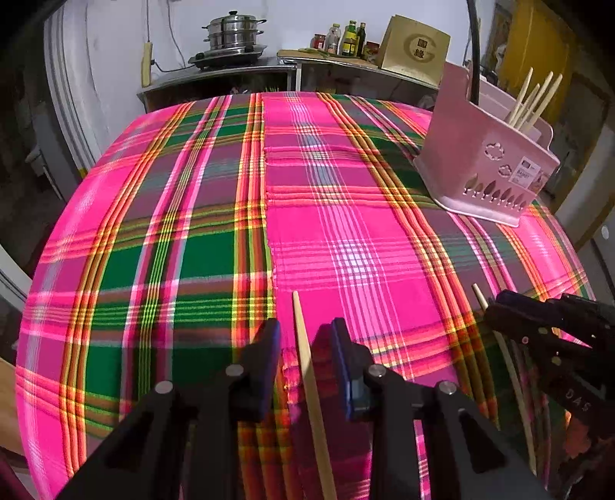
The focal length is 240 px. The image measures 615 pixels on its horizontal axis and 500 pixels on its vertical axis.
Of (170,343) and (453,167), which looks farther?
(453,167)

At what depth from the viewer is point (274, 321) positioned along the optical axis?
0.12 metres

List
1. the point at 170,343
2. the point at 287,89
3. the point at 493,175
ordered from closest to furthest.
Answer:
the point at 170,343, the point at 493,175, the point at 287,89

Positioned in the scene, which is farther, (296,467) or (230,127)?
(230,127)

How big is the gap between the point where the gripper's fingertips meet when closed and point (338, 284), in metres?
0.03

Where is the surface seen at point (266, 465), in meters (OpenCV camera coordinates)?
(-0.019, 0.099, 0.083)

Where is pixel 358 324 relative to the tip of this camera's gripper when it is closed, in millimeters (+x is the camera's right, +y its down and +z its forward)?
(32, 0, 1)

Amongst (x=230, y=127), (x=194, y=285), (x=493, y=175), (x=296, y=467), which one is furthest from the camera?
(x=230, y=127)

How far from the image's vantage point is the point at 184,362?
11.0 centimetres

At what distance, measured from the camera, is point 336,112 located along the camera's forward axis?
1.054ft

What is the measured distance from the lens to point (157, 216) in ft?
0.55

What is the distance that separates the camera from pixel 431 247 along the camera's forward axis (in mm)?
168

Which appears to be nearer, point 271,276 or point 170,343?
point 170,343

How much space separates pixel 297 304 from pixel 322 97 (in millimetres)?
422

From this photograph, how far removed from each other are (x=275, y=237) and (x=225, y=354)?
0.278ft

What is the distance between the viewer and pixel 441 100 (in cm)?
16.9

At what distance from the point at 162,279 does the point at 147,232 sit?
0.05m

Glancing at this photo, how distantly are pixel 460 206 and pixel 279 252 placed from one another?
7.34 inches

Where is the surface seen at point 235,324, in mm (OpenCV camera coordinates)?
(-39, 34, 126)

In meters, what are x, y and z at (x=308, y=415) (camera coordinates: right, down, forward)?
(0.002, 0.076, 0.101)

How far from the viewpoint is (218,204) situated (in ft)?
0.58

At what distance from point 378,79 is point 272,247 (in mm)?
1433

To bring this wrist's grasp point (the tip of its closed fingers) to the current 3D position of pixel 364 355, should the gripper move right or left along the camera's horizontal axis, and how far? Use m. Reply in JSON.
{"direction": "right", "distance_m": 0.025}

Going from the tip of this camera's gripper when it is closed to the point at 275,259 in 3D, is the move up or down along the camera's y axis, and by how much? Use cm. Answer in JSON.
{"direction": "up", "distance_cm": 3.8}

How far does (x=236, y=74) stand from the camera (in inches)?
31.33

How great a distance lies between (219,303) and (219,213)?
0.251 feet

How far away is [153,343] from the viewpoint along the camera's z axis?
0.11 metres
